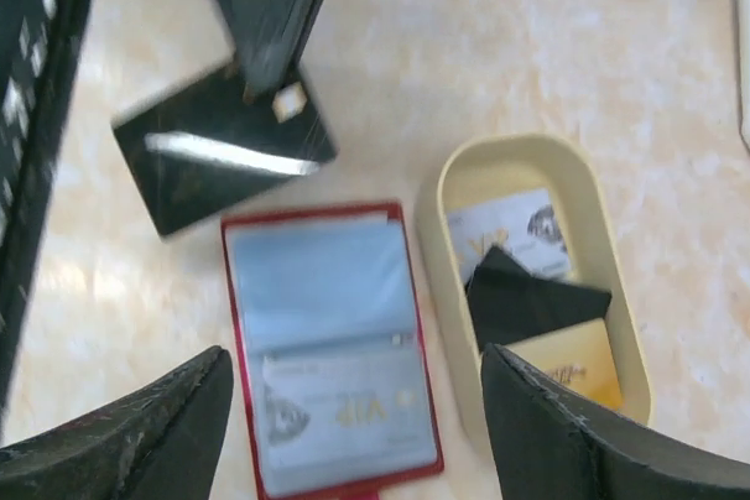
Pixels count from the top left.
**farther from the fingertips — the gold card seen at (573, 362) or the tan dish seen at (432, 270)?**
gold card

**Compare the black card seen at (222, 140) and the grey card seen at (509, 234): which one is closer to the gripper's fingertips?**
black card

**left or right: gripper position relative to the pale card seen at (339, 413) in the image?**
right

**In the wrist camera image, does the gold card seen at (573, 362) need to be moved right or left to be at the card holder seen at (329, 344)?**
left

